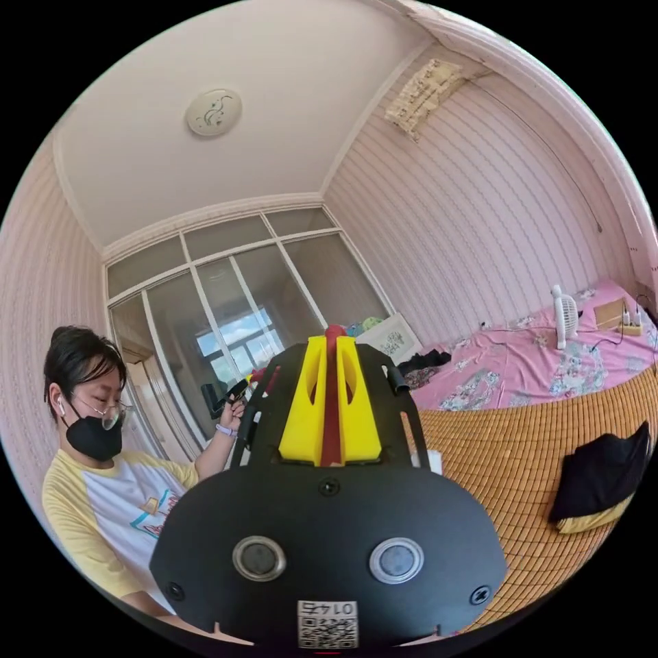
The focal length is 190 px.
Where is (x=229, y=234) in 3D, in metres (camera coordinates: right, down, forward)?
(-1.095, -1.113, 1.761)

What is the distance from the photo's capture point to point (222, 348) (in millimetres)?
1494

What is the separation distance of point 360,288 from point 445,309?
40.74 inches

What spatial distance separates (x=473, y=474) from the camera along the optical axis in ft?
1.481

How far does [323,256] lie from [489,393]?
2116mm

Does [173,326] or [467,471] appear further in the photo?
[173,326]

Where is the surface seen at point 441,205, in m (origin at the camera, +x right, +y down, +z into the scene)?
(1.005, -1.178, 1.319)

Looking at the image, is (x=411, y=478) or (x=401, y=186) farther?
(x=401, y=186)

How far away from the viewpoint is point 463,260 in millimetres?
1416

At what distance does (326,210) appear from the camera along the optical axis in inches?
92.48

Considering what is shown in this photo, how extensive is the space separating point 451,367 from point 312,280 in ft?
5.301

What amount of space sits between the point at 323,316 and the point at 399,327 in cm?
89.0

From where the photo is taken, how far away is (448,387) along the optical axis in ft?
3.585

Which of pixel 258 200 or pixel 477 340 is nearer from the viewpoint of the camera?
pixel 477 340

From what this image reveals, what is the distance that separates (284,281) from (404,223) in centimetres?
138.2

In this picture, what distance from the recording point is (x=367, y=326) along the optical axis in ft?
7.039

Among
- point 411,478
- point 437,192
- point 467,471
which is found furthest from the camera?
point 437,192

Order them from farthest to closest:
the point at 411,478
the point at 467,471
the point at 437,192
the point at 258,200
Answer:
the point at 258,200 → the point at 437,192 → the point at 467,471 → the point at 411,478

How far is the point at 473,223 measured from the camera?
46.82 inches

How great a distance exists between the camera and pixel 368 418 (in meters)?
0.068

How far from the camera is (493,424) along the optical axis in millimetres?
586

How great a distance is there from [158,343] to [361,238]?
2431mm

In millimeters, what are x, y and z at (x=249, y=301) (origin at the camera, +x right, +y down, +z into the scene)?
(-761, -331, 1708)
